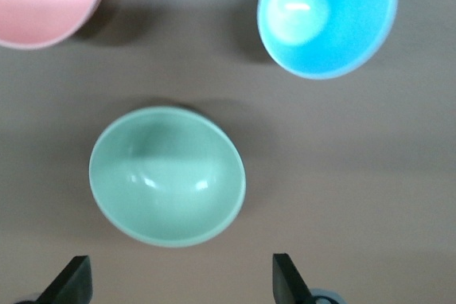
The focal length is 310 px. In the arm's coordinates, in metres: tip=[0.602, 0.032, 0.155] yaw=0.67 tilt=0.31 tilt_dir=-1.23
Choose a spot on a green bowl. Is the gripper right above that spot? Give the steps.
Green bowl: at (168, 174)
Where the gripper would land: (205, 149)
Offset right in the picture ≈ -0.040 m
Offset up in the picture ≈ -0.032 m
Picture right, in the arm's axes = (cos(yaw), sin(yaw)) = (cos(0.67), sin(0.67)) = (0.784, 0.621)
Picture up, in the arm's axes = (-sin(yaw), cos(yaw)) = (-0.621, 0.784)
Move = offset right * picture right + offset up * picture up = -0.040 * (0.784, 0.621) + (-0.032) * (-0.621, 0.784) = (-0.011, -0.050) m
Goal = tip + move = (0.602, 0.032) + (-0.011, -0.050) = (0.591, -0.018) m
Length of the move = sqrt((-0.011)^2 + (-0.050)^2) = 0.051 m
Lined up (within 0.02 m)? 0.051 >= 0.02, so no
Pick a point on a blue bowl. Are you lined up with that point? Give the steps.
Blue bowl: at (327, 7)
Where the gripper would land: (205, 149)
Offset right in the picture ≈ 0.098 m
Offset up in the picture ≈ 0.124 m
Picture right, in the arm's axes = (cos(yaw), sin(yaw)) = (cos(0.67), sin(0.67)) = (0.784, 0.621)
Picture up, in the arm's axes = (-sin(yaw), cos(yaw)) = (-0.621, 0.784)
Move = offset right * picture right + offset up * picture up = 0.098 * (0.784, 0.621) + 0.124 * (-0.621, 0.784) = (0.000, 0.158) m
Goal = tip + move = (0.602, 0.032) + (0.000, 0.158) = (0.602, 0.190) m
Length of the move = sqrt(0.000^2 + 0.158^2) = 0.158 m
Lined up (within 0.02 m)? 0.158 >= 0.02, so no
